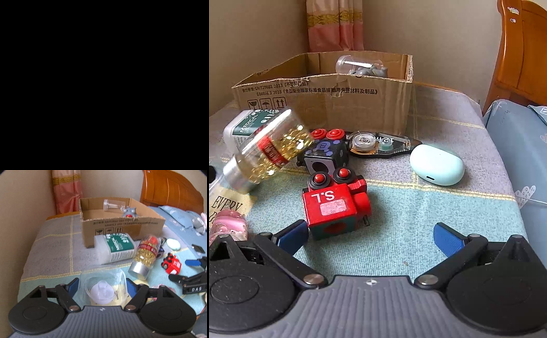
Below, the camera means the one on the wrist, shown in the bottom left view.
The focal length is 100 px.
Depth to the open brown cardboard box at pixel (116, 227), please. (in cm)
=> I'd say 21.9 cm.
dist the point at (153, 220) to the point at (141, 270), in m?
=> That's roughly 0.160 m.
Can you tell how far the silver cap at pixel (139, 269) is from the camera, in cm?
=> 16.0 cm from the camera.
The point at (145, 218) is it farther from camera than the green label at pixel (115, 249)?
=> yes
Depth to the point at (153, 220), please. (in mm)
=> 228 mm or so.
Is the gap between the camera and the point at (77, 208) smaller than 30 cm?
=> no
